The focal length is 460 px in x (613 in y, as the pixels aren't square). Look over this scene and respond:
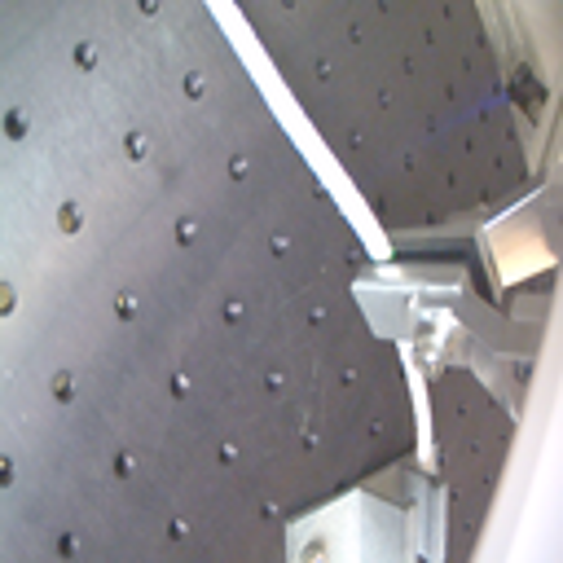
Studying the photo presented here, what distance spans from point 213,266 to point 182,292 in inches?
0.46

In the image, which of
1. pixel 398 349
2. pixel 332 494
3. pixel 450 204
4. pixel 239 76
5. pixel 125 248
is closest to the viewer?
pixel 125 248

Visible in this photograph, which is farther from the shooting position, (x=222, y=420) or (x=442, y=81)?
(x=442, y=81)

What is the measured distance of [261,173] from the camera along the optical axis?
14.9 cm

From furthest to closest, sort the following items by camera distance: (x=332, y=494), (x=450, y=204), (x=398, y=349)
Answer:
(x=450, y=204)
(x=398, y=349)
(x=332, y=494)

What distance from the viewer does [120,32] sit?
0.119 metres

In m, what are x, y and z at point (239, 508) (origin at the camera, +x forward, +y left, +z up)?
(0.145, 0.012, -0.056)

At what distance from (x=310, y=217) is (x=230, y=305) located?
3.9 centimetres

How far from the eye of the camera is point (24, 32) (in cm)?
10.3

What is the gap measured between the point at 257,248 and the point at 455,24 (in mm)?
157

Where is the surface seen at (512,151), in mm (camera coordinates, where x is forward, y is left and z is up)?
(259, -146, 60)

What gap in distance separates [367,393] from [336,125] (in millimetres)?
80

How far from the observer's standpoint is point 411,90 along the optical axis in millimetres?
196

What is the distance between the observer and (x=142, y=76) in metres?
0.124

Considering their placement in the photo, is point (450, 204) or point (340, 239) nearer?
point (340, 239)

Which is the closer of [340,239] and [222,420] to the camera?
[222,420]

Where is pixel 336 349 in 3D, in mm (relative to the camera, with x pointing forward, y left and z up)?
(169, -22, -19)

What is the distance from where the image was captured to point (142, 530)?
0.409ft

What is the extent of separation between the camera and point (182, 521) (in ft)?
0.436

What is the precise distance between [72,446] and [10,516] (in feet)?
0.073

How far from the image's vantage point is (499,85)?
0.819 ft

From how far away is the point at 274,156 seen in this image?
0.152 metres

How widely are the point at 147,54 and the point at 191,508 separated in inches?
4.05
